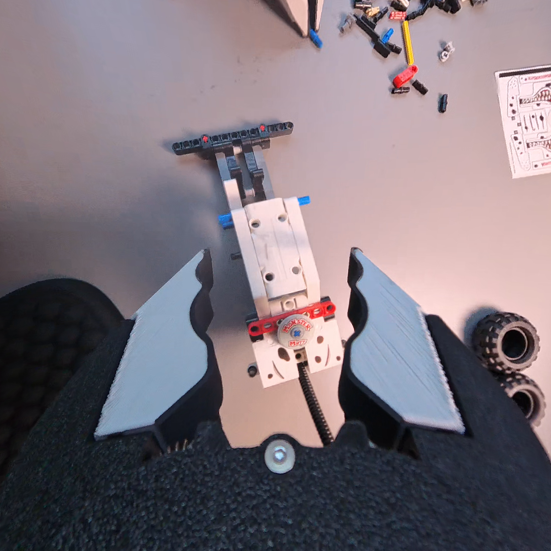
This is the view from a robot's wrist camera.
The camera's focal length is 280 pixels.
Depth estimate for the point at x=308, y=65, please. The point at x=308, y=65 sits about 25cm away.
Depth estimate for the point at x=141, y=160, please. The point at x=141, y=160 sits about 24cm away.
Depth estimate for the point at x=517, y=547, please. The point at x=517, y=547 sits about 4cm away.
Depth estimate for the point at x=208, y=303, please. The point at x=208, y=303 sits about 10cm away.
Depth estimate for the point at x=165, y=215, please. The point at x=165, y=215 sits about 24cm away.
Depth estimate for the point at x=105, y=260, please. The point at x=105, y=260 sits about 23cm away.
